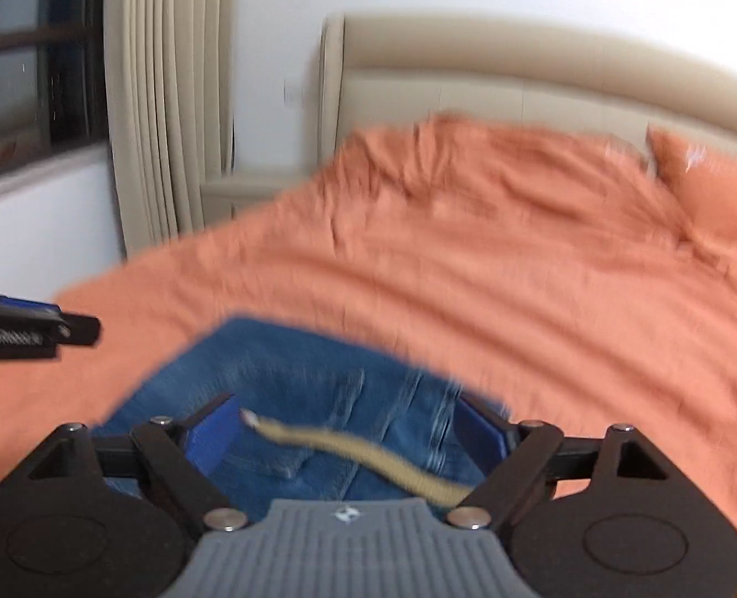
How far does the spot at pixel (x=278, y=260) lie from the point of view of this shot? [centimetres] A rough figure will do. Return JSON.
Answer:
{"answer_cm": 66}
which of the spot at pixel (x=491, y=389) and the spot at pixel (x=574, y=72) does the camera see from farther away
Return JSON.
Answer:
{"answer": "spot at pixel (x=574, y=72)"}
The spot at pixel (x=187, y=220) and the spot at pixel (x=124, y=101): which of them is farther from the lens? Return JSON.
Answer:
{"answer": "spot at pixel (x=187, y=220)"}
Tell which is farther away: the spot at pixel (x=437, y=107) or the spot at pixel (x=345, y=248). Return JSON.
Answer:
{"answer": "spot at pixel (x=437, y=107)"}
